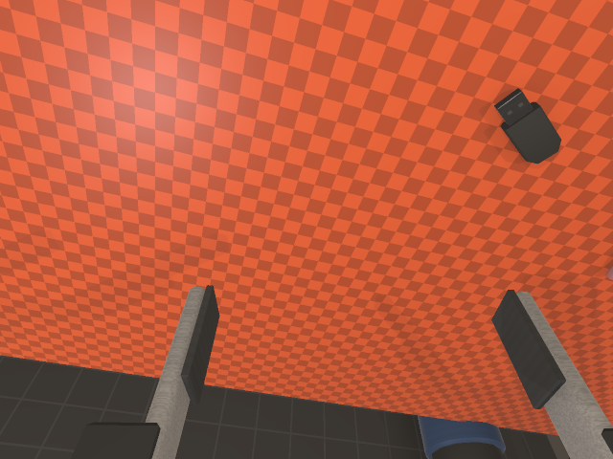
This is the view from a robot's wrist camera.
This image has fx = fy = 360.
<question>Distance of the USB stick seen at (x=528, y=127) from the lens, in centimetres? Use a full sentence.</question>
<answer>The USB stick seen at (x=528, y=127) lies at roughly 17.4 centimeters from the camera.</answer>
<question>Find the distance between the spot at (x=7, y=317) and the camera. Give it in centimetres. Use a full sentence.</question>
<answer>The distance between the lens and the spot at (x=7, y=317) is 29.7 centimeters.</answer>
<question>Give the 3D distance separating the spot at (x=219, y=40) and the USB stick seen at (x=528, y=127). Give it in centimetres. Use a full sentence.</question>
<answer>The Euclidean distance from the spot at (x=219, y=40) to the USB stick seen at (x=528, y=127) measures 14.9 centimeters.</answer>
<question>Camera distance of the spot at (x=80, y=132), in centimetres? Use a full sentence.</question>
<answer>The distance from the camera to the spot at (x=80, y=132) is 18.8 centimeters.</answer>
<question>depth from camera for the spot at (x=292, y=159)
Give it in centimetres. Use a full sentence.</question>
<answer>The estimated depth of the spot at (x=292, y=159) from the camera is 19.6 centimeters.</answer>
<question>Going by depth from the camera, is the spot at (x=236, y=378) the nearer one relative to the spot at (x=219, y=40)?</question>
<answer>No.</answer>
